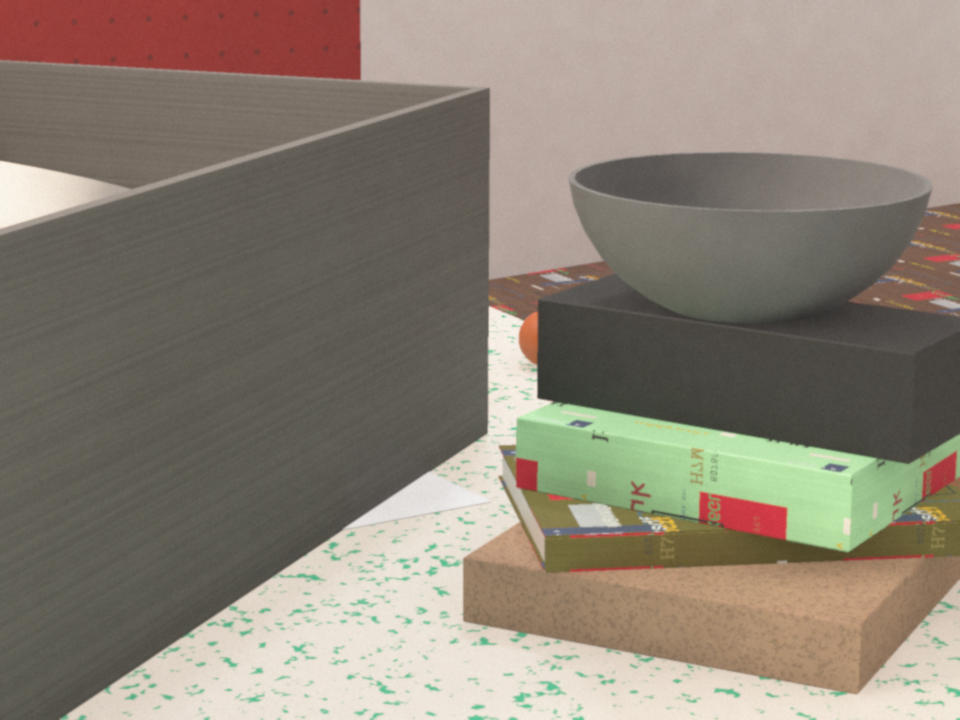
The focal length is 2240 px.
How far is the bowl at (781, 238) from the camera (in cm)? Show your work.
True span ≈ 15.5 cm
Opposite edges: (589, 238), (912, 238)
Apparent span = 912 − 589 = 323 px
Distance from the camera = focal length × true span ÷ apparent span = 2240 × 15.5 ÷ 323 = 107.5 cm
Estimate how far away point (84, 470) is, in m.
0.977
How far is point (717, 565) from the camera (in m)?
1.075
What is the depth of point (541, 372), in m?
1.153
